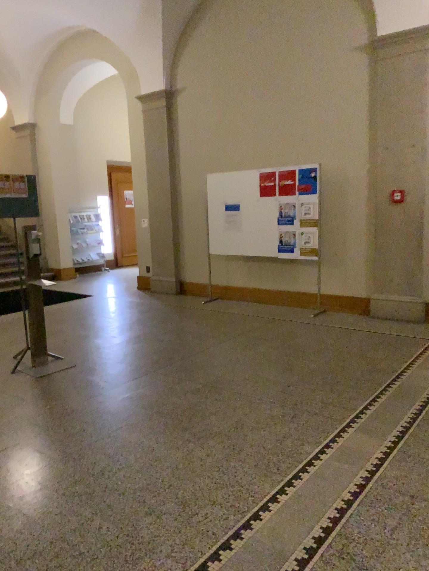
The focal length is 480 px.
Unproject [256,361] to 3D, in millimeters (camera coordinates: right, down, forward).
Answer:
(401, 760, 4387)

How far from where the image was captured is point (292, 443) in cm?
288

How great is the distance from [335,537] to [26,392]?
272cm

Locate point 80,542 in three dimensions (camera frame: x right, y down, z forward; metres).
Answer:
(-0.59, 1.16, 2.10)

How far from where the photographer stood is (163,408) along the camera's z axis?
3463 millimetres

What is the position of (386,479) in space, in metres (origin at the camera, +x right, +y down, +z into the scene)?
(0.90, 1.04, 2.47)

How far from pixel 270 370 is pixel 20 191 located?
286 centimetres

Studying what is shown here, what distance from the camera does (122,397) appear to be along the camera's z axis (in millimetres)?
3682

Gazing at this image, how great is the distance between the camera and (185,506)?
7.61 feet

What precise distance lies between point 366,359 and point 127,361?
7.25ft

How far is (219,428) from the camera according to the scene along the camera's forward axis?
3.13m

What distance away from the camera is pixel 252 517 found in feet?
7.29

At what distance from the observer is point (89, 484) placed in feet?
8.29

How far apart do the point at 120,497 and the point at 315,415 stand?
145cm

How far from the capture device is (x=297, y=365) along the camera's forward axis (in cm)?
422

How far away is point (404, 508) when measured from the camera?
2.25m

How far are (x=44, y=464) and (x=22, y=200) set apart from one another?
8.79 feet

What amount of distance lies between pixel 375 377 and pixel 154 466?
2047 mm
